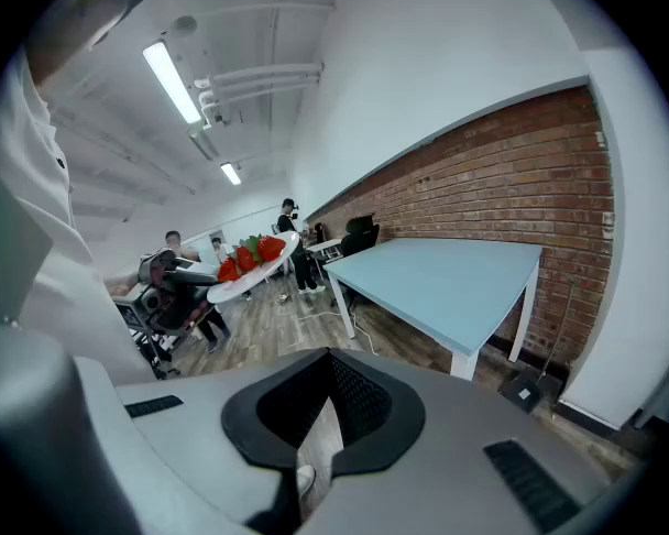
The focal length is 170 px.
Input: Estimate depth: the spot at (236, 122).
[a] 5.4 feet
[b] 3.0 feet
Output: a
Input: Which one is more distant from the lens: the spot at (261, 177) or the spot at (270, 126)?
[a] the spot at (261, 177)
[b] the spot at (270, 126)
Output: a
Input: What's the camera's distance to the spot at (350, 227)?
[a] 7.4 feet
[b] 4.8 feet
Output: b
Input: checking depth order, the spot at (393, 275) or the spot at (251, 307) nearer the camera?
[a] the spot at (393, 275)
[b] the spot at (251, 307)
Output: a
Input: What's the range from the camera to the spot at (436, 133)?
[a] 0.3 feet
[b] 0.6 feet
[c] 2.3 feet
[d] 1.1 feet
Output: c
